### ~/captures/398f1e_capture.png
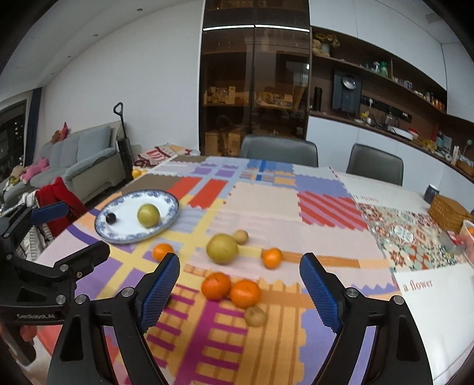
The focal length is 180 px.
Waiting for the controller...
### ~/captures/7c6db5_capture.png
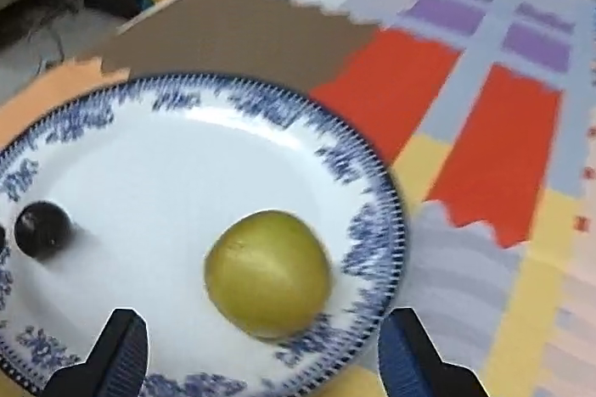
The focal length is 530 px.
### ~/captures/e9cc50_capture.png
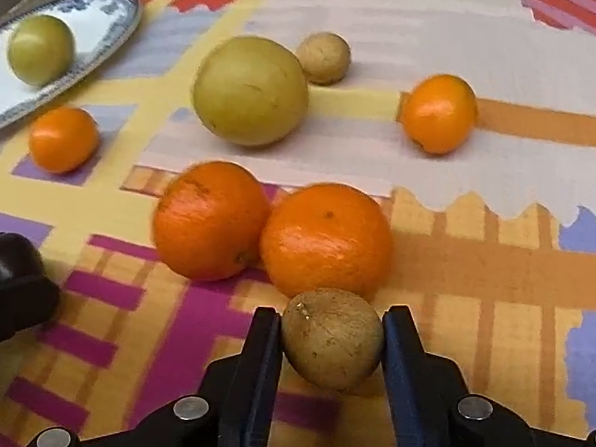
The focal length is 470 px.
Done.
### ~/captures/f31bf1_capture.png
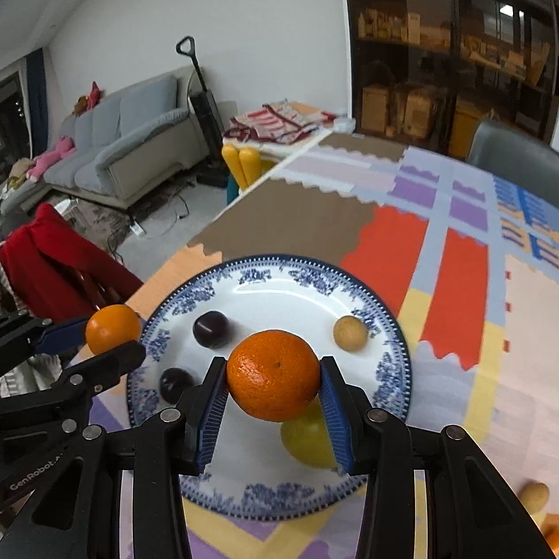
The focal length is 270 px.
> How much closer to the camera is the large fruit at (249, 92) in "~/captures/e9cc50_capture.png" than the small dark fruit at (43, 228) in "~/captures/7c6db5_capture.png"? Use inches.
1.8 in
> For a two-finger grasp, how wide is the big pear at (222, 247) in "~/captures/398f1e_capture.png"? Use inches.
1.9 in
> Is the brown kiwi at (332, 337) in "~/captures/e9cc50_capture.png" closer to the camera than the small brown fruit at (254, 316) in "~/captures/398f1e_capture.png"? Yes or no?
yes
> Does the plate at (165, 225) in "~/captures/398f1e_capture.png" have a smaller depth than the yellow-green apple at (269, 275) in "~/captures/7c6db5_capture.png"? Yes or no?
no
